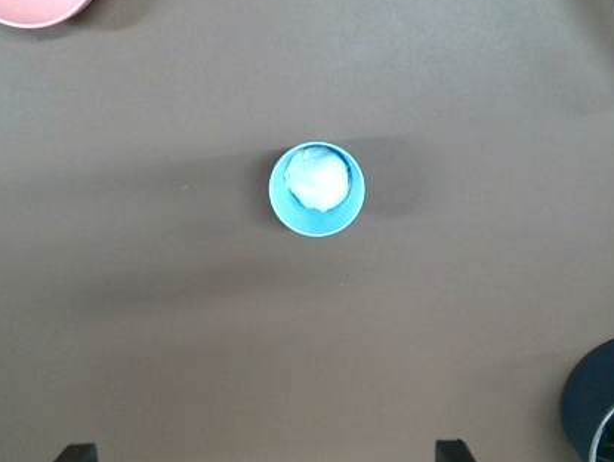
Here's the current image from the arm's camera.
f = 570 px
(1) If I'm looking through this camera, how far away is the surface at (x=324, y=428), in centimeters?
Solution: I'd estimate 60 cm.
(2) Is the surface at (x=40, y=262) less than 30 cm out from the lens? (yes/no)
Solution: no
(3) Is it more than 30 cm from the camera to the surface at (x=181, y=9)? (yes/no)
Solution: yes
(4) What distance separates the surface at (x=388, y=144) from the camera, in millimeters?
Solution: The depth is 525 mm.
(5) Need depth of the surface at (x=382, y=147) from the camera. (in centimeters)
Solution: Depth: 53 cm.
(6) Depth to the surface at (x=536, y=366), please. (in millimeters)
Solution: About 573 mm from the camera.
